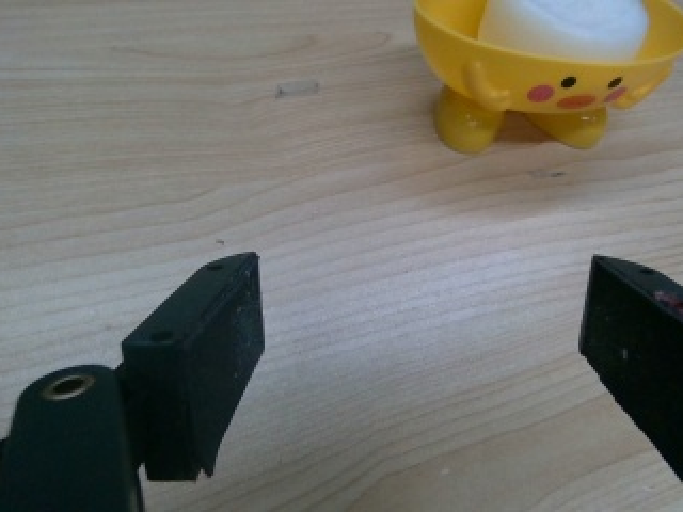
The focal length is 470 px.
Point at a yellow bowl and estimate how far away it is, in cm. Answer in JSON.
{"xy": [498, 80], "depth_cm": 17.8}
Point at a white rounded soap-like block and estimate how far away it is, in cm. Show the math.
Location: (568, 28)
Endpoints: (481, 30), (645, 30)
Size in pixels = 645 - 481 = 164 px
Physical size ~ 6.5 cm
Distance from the camera = focal length * physical size / size in pixels = 470 * 6.5 / 164 = 18.6 cm
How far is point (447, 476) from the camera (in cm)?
14.2
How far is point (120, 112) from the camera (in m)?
0.199
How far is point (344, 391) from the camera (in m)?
0.151
